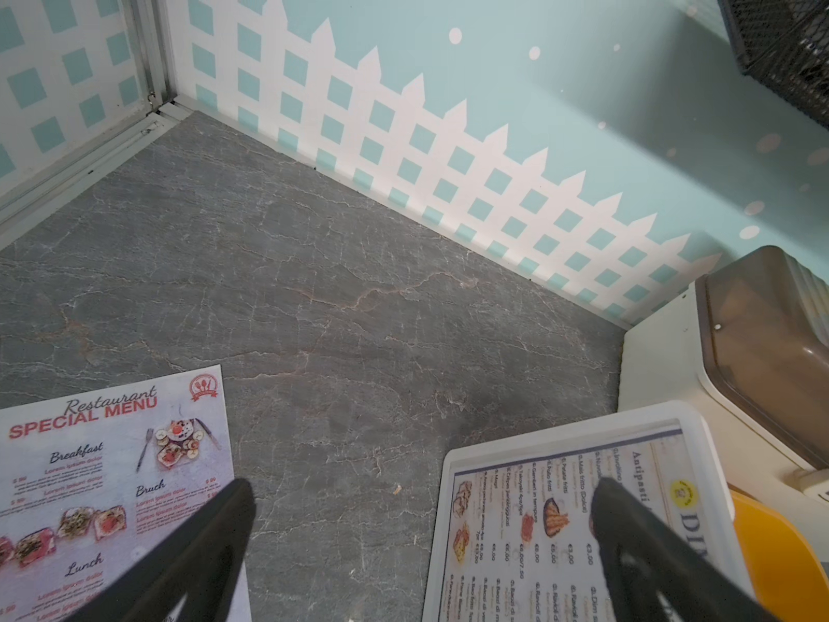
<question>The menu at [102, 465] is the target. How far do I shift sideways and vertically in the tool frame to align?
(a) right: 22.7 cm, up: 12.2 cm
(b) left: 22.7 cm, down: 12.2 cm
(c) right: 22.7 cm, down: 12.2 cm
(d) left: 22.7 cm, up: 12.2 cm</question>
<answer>(b)</answer>
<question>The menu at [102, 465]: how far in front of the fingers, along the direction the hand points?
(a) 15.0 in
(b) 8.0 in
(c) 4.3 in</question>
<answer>(c)</answer>
